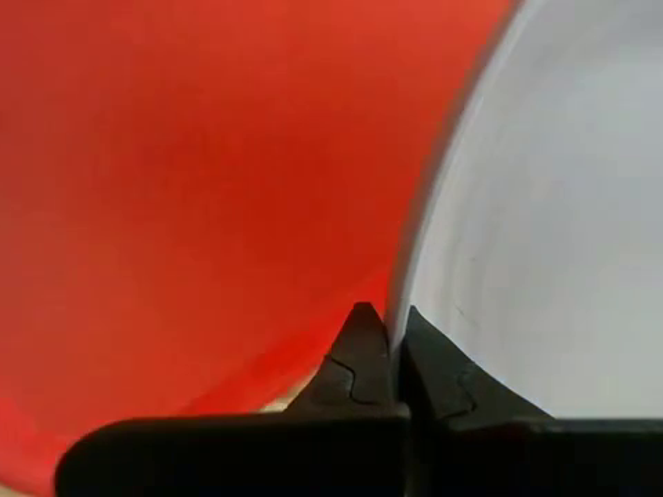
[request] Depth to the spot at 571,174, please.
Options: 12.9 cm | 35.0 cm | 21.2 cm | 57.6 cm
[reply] 12.9 cm
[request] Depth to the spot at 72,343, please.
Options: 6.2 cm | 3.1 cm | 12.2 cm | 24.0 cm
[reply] 24.0 cm
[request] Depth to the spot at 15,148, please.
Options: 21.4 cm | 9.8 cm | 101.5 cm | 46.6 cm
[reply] 21.4 cm
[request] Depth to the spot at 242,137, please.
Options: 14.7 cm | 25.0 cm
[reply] 25.0 cm
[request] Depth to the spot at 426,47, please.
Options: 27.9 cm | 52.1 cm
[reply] 27.9 cm
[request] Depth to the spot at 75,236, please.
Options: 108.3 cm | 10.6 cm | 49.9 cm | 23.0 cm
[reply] 23.0 cm
